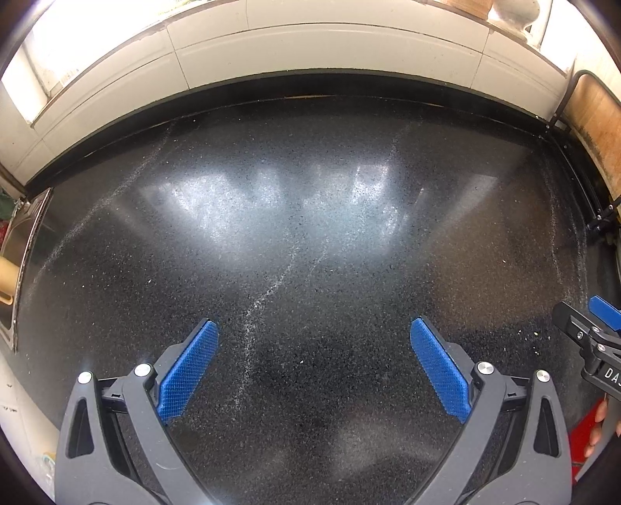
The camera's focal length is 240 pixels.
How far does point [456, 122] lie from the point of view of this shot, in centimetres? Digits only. 27.3
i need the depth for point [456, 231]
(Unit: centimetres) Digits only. 19.7
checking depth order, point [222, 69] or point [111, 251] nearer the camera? point [111, 251]
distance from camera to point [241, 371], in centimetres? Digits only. 15.2
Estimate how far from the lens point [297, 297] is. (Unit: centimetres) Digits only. 17.4
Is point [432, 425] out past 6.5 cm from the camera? Yep.
